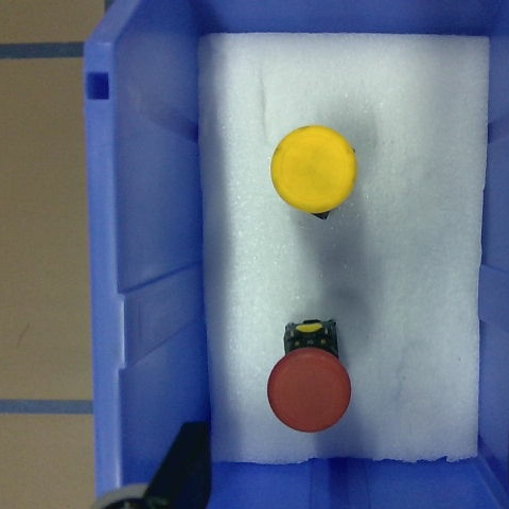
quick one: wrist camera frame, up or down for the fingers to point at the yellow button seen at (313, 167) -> Up.
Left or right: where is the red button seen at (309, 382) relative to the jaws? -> Left.
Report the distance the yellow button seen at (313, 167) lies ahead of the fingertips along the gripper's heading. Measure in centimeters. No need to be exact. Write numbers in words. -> Seven centimetres.
